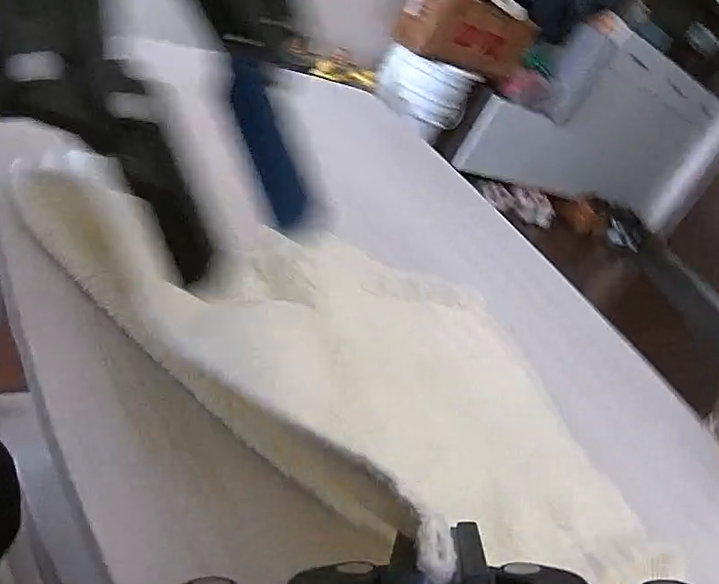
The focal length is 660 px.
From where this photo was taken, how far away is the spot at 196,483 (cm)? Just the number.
18.2
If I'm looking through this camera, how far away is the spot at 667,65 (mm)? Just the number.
2430
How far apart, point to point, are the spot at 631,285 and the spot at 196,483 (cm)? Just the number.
276.9
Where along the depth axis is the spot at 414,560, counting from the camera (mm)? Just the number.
110
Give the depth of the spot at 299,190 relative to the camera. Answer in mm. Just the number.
197
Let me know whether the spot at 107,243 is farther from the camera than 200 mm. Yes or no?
Yes.
